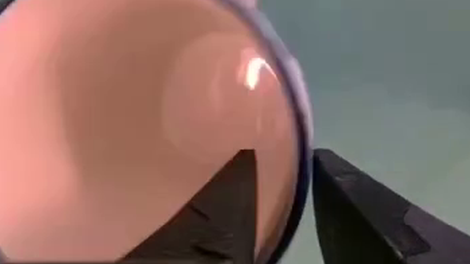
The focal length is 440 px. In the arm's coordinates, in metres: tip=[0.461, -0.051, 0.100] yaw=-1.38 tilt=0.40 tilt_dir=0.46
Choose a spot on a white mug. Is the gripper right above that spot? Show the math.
White mug: pixel (129, 76)
Where the gripper would land: (296, 177)
Error right in the image: about -0.048 m
Error up in the image: about 0.027 m
Image right, in the arm's axes = (cos(yaw), sin(yaw)) = (cos(-1.38), sin(-1.38)) = (0.190, -0.982)
Image up, in the arm's axes = (-sin(yaw), cos(yaw)) = (0.982, 0.190)
Move = error right * image right + error up * image up = -0.048 * (0.190, -0.982) + 0.027 * (0.982, 0.190) = (0.017, 0.052) m
New position = tip + move = (0.461, -0.051) + (0.017, 0.052) = (0.478, 0.001) m
Length of the move = sqrt(0.017^2 + 0.052^2) = 0.055 m
Lined up (within 0.02 m)? 0.055 >= 0.02, so no
